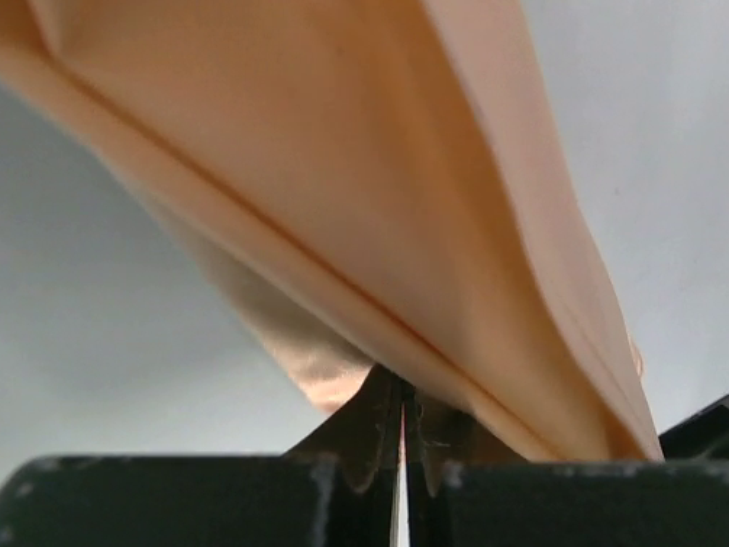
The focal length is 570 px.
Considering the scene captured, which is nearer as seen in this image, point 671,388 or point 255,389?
point 255,389

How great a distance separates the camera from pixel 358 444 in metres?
0.082

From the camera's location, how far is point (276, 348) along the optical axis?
151 mm

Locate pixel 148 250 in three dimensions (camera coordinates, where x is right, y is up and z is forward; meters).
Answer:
(-0.047, 0.005, 0.126)

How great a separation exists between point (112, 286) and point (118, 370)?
0.021m

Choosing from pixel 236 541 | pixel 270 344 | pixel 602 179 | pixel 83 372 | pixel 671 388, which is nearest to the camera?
pixel 236 541

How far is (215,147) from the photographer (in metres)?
0.097

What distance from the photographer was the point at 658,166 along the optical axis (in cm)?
19.2

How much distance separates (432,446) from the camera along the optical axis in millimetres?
81

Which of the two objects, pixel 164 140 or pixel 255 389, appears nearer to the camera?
pixel 164 140

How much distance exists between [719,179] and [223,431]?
0.205 metres

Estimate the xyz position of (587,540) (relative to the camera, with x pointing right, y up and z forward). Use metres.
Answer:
(0.012, -0.014, 0.029)

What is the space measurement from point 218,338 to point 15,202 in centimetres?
5.2

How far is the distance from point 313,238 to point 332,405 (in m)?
0.080

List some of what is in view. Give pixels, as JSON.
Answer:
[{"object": "peach napkin", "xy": [376, 154]}]

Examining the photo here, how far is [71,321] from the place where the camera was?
0.402 feet

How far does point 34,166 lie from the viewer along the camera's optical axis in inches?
4.29

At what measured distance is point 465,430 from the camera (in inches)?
3.44
